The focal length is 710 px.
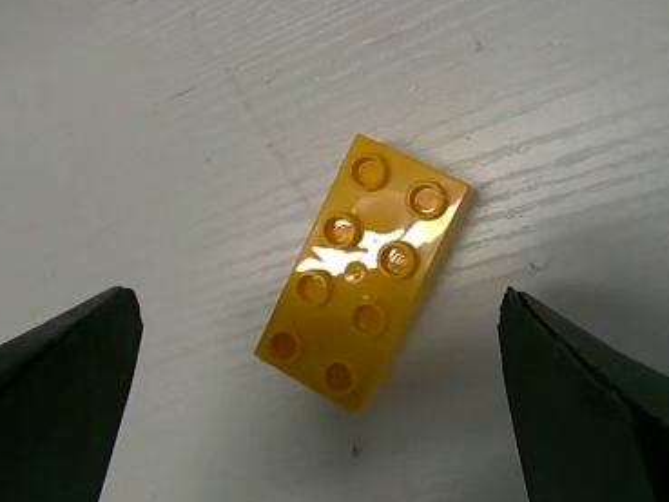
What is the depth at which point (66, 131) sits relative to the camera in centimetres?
22.4

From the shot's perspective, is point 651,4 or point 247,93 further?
point 247,93

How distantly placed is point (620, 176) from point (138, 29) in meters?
0.146

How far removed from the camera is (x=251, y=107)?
205mm

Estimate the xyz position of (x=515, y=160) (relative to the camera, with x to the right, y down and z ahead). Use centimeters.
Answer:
(4.7, -2.4, 18.3)

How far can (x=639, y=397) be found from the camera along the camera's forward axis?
0.090 m

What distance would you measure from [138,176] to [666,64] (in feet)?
0.493

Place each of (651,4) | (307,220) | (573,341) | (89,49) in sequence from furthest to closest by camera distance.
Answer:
(89,49) > (307,220) > (651,4) > (573,341)

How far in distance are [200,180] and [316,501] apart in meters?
0.098

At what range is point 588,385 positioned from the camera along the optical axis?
0.318ft

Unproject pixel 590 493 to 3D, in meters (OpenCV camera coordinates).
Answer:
(0.035, 0.033, 0.097)

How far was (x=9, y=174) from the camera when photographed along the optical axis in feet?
0.756

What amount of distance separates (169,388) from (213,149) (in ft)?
0.237

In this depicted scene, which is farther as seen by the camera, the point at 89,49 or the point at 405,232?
the point at 89,49

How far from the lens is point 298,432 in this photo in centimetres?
20.2

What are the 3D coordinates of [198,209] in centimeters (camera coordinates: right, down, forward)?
(-4.0, -1.2, 21.0)

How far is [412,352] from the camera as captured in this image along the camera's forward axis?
0.192 m

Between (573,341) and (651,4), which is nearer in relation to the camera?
(573,341)

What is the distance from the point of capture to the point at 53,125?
225 mm

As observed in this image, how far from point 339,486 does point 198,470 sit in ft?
0.142

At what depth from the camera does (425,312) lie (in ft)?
0.626

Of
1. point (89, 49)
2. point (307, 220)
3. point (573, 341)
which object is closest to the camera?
point (573, 341)

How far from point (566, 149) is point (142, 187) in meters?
0.123
